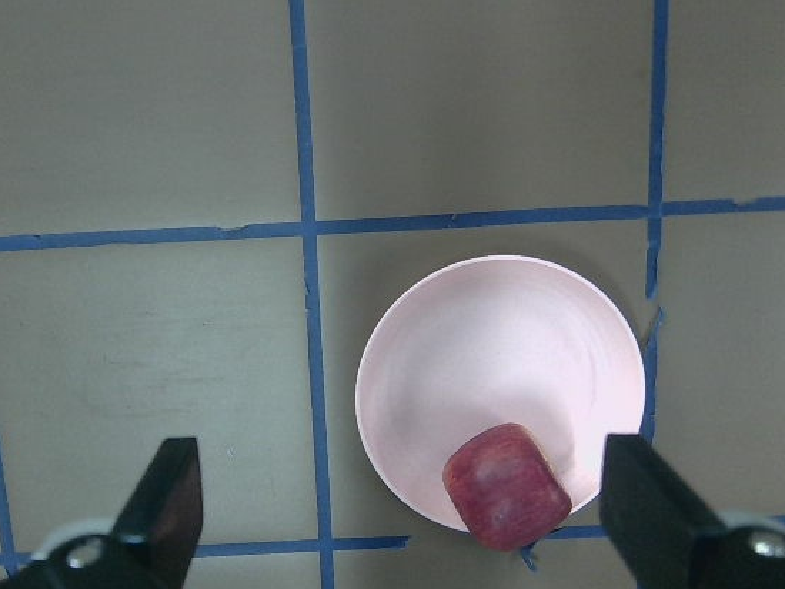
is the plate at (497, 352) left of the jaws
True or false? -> False
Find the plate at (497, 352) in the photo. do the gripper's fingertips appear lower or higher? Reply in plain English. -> In the photo, the gripper's fingertips appear lower than the plate at (497, 352).
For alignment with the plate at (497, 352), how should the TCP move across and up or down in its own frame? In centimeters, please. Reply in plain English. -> To line the gripper up with the plate at (497, 352) in its own frame, it should move 8.5 centimeters to the right and 6.8 centimeters down.
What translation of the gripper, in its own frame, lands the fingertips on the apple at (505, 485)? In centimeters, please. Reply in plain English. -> In the end effector's own frame, reaching the apple at (505, 485) takes a move of 8.0 centimeters to the right, 13.4 centimeters down and 24.0 centimeters forward.
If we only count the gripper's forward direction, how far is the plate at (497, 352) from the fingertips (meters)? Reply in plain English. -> The axial distance from the jaws to the plate at (497, 352) is 0.309 meters.
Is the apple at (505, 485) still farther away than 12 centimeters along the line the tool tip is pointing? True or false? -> True
